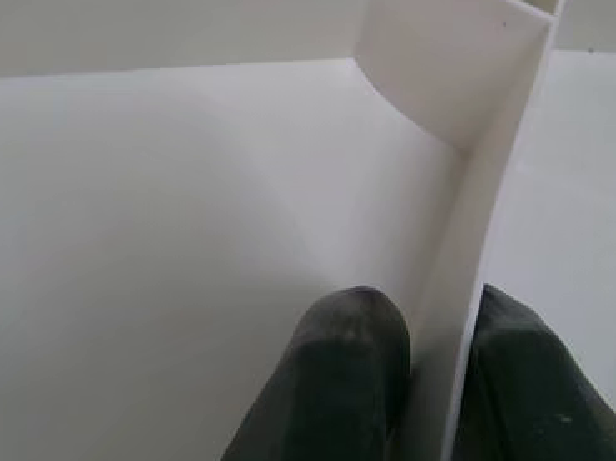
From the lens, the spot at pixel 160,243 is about 4.5 in away.
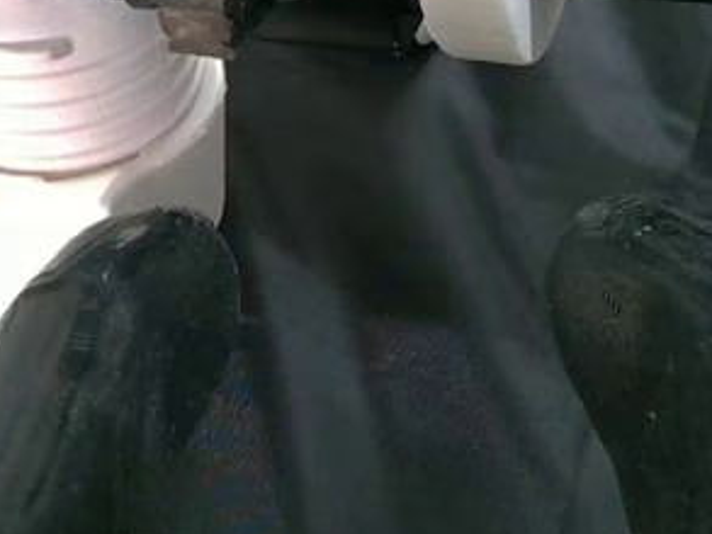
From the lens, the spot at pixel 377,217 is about 8.3 in away.
